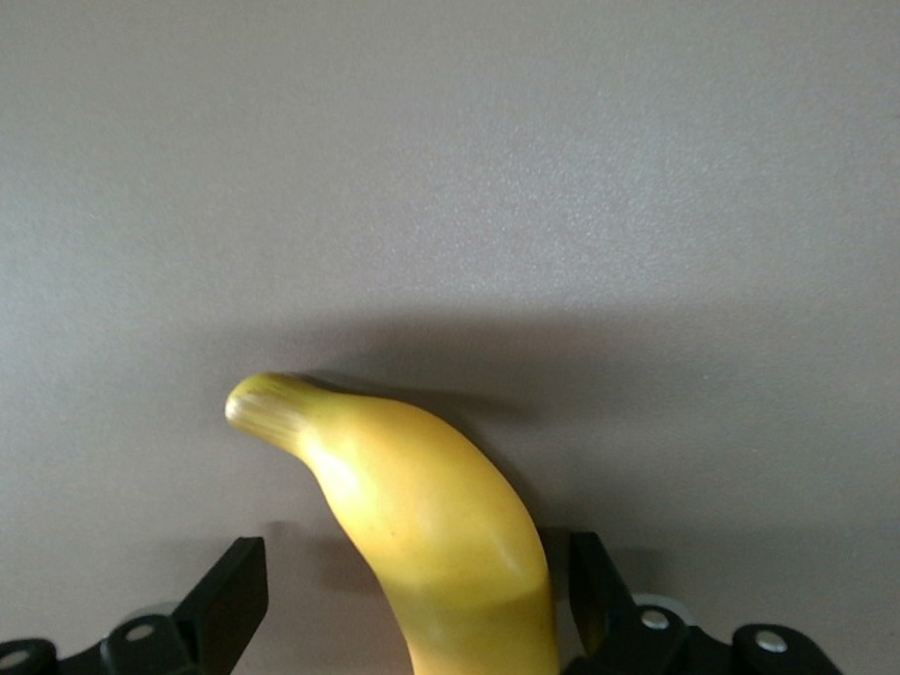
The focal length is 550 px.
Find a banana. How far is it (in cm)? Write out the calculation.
Location: (445, 535)
Edges: (362, 555), (489, 461)
Span in the image = √((489 − 362)² + (555 − 461)²) = 158 px
Physical span ≈ 3.8 cm
Depth = focal length × physical span ÷ span in the image = 550 × 3.8 ÷ 158 = 13.2 cm
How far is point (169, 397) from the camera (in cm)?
15.8
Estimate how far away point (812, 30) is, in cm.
13.1
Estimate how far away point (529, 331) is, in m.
0.145
